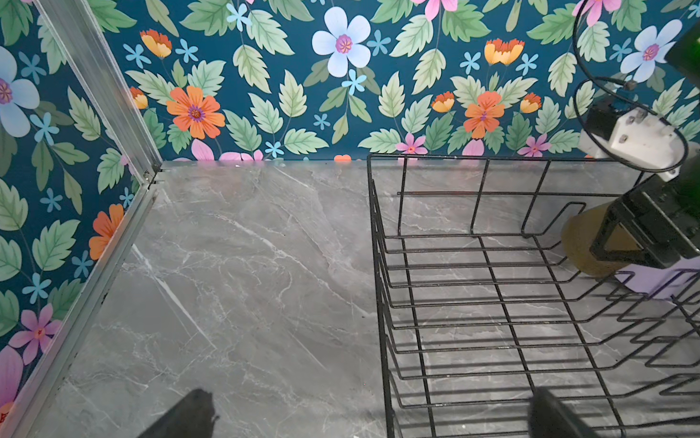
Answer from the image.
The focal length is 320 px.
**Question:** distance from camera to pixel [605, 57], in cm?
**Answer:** 50.0cm

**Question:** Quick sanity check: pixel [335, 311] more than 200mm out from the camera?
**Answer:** yes

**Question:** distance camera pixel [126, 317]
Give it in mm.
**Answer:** 392mm

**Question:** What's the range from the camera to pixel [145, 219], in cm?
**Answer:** 49.6cm

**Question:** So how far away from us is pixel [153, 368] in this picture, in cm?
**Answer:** 35.2cm

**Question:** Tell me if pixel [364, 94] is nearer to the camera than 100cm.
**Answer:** yes

